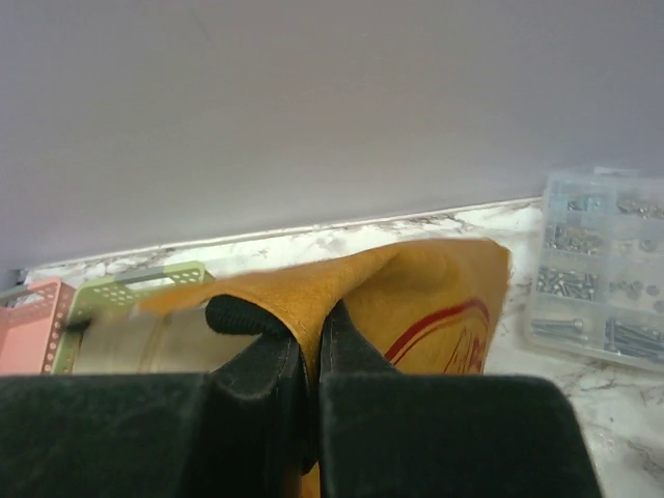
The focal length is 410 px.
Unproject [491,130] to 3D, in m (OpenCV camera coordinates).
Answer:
(0.159, -0.123, 0.411)

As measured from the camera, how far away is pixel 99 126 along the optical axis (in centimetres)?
42.0

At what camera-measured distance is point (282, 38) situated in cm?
32.3

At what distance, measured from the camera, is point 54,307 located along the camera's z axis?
0.573m

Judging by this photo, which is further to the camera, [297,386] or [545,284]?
[545,284]

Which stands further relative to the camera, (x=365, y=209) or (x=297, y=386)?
(x=365, y=209)

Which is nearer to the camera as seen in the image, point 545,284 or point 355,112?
point 355,112

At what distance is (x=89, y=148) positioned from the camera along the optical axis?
0.453m

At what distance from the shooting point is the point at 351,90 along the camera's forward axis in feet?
1.212

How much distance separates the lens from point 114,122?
0.414 m

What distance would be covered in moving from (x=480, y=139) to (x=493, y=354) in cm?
22.9

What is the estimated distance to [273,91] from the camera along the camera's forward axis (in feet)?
1.217

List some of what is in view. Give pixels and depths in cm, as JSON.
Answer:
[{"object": "black strap", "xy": [233, 313], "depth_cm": 10.8}]

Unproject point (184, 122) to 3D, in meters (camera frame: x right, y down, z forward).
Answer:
(-0.153, -0.130, 0.411)

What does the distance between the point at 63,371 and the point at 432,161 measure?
1.731 feet

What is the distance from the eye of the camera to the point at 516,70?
1.134 ft

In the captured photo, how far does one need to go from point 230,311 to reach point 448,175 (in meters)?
0.418

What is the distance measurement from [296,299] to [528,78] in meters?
0.346
